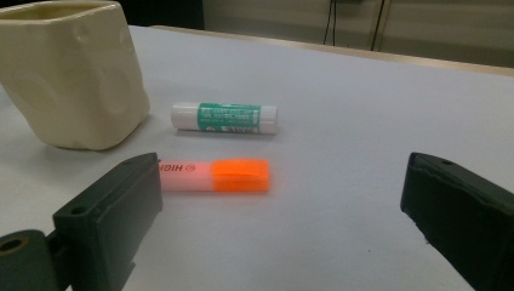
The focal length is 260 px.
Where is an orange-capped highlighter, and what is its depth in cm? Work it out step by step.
Pixel: (238, 175)
Edges: (214, 161), (214, 190)
Size in pixels = 190 - 161 = 29 px
True size ≈ 2.0 cm
Distance from the camera = focal length · true size / size in pixels = 260 · 2.0 / 29 = 17.9 cm
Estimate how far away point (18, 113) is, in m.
0.29
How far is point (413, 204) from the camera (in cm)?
8.1
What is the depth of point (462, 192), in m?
0.07
